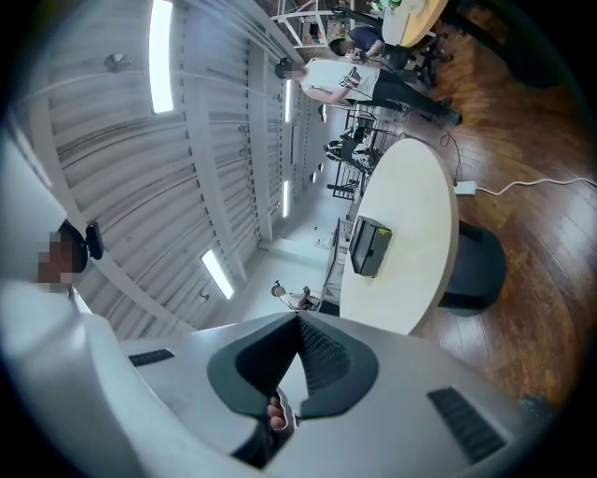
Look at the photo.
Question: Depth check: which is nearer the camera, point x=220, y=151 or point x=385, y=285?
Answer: point x=385, y=285

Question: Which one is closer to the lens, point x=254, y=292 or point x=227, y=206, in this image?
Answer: point x=227, y=206

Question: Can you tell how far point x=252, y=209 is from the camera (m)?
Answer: 3.68 m

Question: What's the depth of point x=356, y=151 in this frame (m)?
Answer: 1.22 m

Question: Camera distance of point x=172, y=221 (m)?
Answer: 1.56 m

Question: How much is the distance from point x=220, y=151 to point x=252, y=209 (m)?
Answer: 1.77 m

